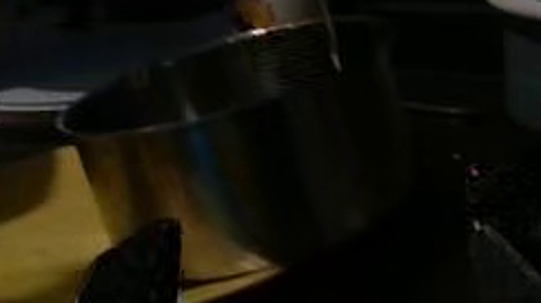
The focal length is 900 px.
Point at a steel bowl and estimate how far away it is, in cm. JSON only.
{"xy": [276, 151], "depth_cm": 33.3}
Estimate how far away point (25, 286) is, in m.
0.400
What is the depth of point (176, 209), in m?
0.342
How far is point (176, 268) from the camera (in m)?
0.099
